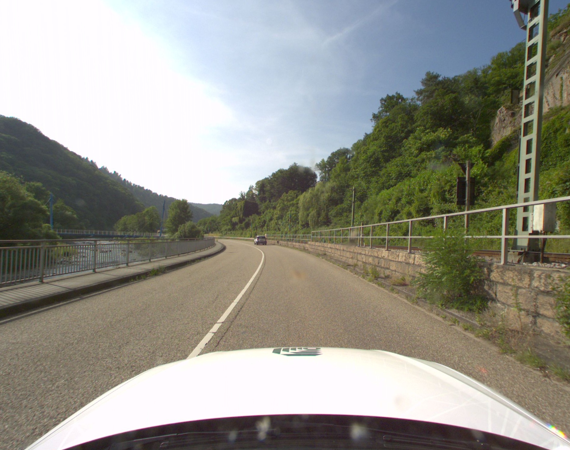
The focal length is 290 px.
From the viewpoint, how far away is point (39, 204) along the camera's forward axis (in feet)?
184

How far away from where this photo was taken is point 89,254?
1077cm

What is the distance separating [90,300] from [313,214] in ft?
185

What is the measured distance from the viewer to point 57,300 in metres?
7.12

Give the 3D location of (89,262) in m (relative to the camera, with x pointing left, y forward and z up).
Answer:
(7.04, 10.81, -1.36)

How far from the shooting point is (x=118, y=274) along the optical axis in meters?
10.6

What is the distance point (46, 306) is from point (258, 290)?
4.81m

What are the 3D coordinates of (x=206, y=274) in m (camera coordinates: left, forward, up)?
(3.22, 12.24, -2.03)

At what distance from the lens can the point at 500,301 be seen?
484 cm

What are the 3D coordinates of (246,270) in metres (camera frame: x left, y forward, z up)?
(1.72, 13.41, -2.09)

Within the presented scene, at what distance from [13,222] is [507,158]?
78121 mm

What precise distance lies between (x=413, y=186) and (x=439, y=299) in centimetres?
2794

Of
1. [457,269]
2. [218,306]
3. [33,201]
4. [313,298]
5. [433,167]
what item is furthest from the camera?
[33,201]

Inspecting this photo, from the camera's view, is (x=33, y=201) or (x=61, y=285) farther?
(x=33, y=201)

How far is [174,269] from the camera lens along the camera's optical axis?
14.4m

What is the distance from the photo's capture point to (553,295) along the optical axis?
3470 millimetres

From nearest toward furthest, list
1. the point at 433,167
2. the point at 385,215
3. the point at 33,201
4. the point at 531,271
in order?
the point at 531,271 < the point at 433,167 < the point at 385,215 < the point at 33,201

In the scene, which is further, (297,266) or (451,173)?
(451,173)

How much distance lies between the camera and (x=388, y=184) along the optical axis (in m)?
47.4

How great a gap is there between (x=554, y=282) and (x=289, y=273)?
30.1ft

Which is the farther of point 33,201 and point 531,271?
point 33,201

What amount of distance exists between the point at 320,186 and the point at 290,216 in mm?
10713

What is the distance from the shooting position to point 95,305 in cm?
663
